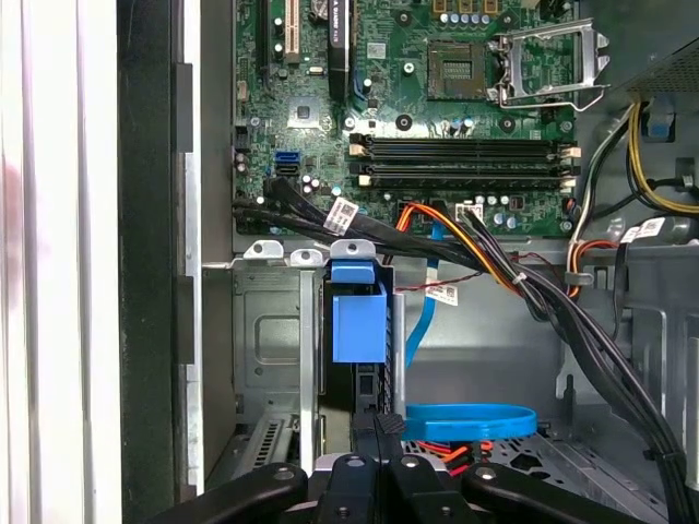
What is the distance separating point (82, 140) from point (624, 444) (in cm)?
42.2

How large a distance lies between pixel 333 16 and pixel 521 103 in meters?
0.153

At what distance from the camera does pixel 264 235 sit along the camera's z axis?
310 millimetres

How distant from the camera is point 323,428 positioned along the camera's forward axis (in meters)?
0.173

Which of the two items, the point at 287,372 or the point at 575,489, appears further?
the point at 287,372

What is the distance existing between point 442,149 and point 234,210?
15.0 cm

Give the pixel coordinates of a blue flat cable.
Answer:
(470,419)

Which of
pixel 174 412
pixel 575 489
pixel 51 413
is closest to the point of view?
pixel 174 412

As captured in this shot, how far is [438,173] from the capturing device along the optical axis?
0.298 meters

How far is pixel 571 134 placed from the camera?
312 millimetres

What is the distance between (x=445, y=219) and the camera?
0.265 metres

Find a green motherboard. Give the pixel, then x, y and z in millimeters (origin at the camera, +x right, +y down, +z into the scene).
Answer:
(437, 121), at (65, -104, 309)

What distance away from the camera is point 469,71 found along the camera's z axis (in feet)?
1.013

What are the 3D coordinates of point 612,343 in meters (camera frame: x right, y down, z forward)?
(0.142, 0.041, 0.230)

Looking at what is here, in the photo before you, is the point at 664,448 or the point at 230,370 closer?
the point at 664,448

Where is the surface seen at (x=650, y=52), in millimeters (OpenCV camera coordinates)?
(176, -124, 249)

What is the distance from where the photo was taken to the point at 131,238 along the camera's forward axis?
0.149 metres

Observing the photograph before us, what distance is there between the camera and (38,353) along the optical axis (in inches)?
12.62

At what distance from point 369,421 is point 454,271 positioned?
0.474 feet
